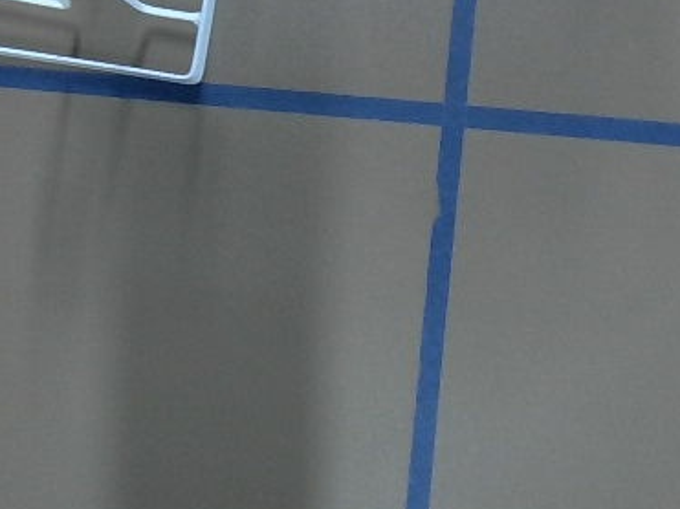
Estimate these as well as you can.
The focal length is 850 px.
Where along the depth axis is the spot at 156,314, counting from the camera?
37.4 cm

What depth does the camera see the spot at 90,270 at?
37.5 cm

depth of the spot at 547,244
35.8 cm

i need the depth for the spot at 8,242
37.7 cm

